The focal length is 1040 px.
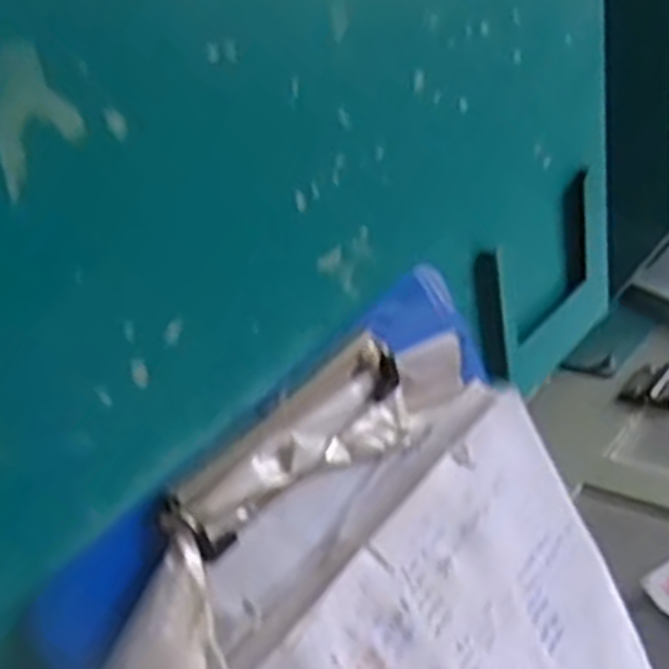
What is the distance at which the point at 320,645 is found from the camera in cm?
34.7

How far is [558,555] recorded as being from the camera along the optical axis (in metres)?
0.441

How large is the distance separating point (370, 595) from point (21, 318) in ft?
0.504

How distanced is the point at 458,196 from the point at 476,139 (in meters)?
0.025

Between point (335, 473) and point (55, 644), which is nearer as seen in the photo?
point (55, 644)

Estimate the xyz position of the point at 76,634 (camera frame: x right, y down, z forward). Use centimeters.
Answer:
(-7.4, 8.7, 30.7)

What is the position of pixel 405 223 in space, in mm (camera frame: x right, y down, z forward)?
(29, -43, 427)

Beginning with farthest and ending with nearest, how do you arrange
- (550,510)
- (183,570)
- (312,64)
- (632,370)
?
(632,370), (550,510), (312,64), (183,570)

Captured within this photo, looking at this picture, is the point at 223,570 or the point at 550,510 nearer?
the point at 223,570

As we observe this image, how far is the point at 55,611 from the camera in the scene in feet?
1.001

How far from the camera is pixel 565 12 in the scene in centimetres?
49.8

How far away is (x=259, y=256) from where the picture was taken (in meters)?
0.364

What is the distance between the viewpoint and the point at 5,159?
11.15 inches

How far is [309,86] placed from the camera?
36.8 centimetres

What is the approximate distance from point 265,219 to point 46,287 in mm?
89

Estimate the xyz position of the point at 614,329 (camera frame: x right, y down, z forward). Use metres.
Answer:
(0.242, -0.006, 0.889)

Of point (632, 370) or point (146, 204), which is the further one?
point (632, 370)

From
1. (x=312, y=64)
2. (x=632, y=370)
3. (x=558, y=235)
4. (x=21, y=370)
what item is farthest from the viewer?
(x=632, y=370)

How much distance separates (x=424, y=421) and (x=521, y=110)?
0.502ft

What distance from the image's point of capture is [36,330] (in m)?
0.299

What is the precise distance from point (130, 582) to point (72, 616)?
0.020m

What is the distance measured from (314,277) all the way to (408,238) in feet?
0.190

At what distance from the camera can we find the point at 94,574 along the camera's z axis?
0.315 m
